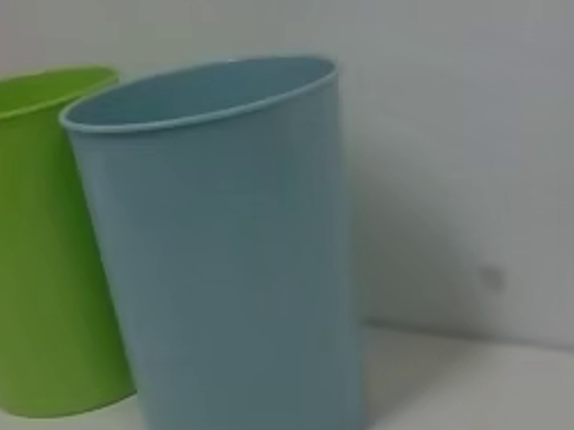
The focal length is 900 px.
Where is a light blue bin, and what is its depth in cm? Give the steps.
Pixel: (220, 227)
Edges: (111, 285), (347, 257)
Span in pixels = √((347 − 111)² + (285 − 257)²) = 238 px
True span ≈ 13.9 cm
Distance = focal length × true span ÷ span in pixels = 900 × 13.9 ÷ 238 = 52.6 cm
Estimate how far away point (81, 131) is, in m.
0.483
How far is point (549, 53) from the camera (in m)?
0.540
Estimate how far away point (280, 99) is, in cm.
45.7
